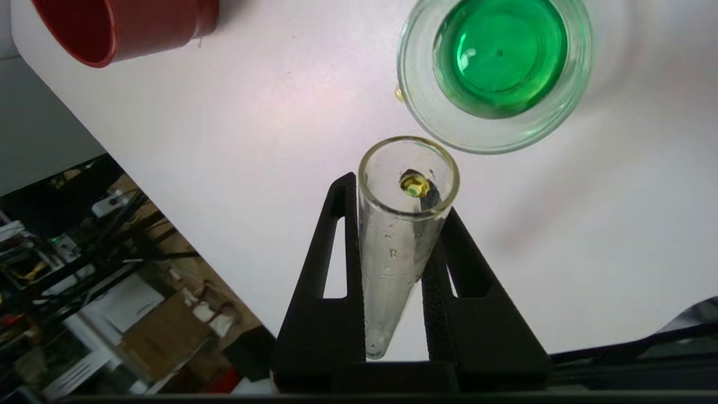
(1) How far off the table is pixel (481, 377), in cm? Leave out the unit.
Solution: 18.2
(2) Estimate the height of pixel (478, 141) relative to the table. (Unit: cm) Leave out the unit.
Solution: 3.4
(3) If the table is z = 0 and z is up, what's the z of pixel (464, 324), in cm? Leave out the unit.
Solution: 17.3
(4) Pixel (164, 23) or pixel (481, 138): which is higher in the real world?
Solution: pixel (164, 23)
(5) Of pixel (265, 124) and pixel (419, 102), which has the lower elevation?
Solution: pixel (265, 124)
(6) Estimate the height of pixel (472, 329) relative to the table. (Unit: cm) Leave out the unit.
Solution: 17.4
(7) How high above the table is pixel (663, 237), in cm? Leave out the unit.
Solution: 0.0
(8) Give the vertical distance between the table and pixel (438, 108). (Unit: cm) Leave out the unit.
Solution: 2.4
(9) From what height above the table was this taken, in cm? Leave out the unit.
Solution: 22.7
